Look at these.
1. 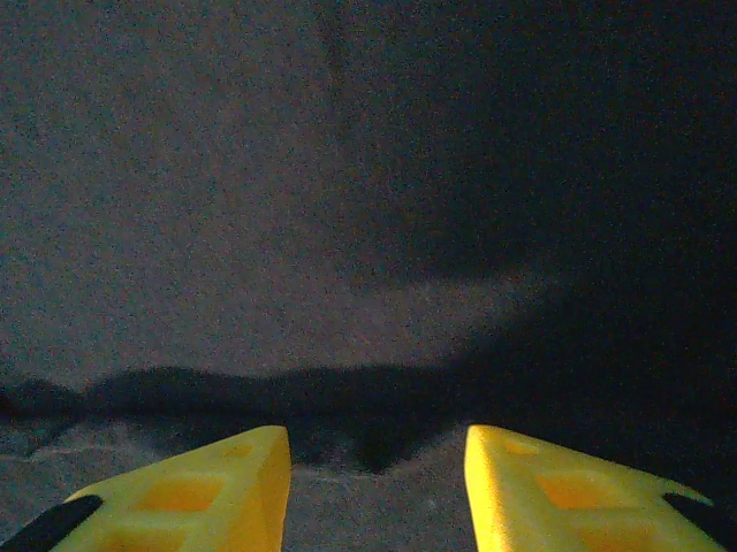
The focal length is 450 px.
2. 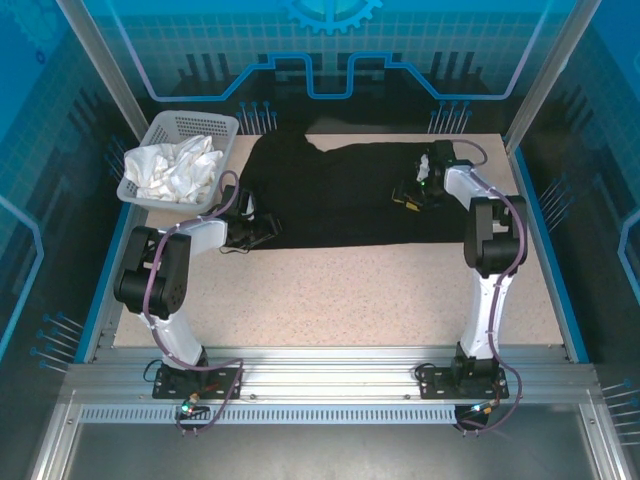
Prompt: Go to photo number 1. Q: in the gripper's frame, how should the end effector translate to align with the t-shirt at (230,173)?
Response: Left 0.045 m and up 0.041 m

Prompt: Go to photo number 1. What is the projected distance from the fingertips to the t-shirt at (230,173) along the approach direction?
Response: ~0.070 m

